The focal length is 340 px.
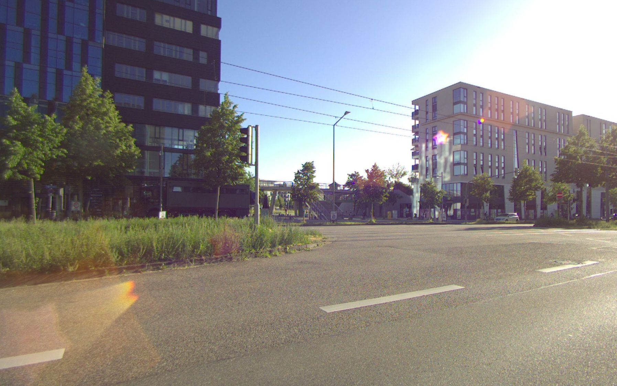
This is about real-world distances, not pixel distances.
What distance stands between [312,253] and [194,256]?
3134mm

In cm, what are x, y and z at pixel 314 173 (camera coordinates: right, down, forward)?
(60, -182, 3399)

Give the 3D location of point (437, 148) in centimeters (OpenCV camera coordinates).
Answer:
(2628, -863, 6848)

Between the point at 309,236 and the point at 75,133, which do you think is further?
the point at 75,133

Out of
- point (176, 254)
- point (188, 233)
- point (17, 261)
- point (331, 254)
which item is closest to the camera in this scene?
point (17, 261)

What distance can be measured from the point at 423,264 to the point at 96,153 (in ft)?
81.6

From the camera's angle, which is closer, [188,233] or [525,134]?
[188,233]

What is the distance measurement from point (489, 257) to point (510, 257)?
642 millimetres

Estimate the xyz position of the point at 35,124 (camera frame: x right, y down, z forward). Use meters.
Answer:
(-11.43, -2.75, 14.52)

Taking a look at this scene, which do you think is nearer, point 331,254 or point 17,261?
point 17,261

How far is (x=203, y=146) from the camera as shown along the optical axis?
28000mm

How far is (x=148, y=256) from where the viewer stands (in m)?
7.44

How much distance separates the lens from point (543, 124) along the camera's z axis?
76.9 m

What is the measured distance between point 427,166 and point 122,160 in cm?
5900

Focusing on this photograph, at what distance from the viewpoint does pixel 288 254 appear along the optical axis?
30.6 ft

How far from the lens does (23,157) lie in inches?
580

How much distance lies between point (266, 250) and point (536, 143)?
279 feet

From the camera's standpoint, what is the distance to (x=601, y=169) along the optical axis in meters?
36.2

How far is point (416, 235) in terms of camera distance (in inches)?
570

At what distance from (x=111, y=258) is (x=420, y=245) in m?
9.28

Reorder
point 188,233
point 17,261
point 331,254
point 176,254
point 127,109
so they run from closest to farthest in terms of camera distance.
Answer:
point 17,261 < point 176,254 < point 188,233 < point 331,254 < point 127,109

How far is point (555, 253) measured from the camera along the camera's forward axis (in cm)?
1008

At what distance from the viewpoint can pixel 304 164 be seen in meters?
34.2
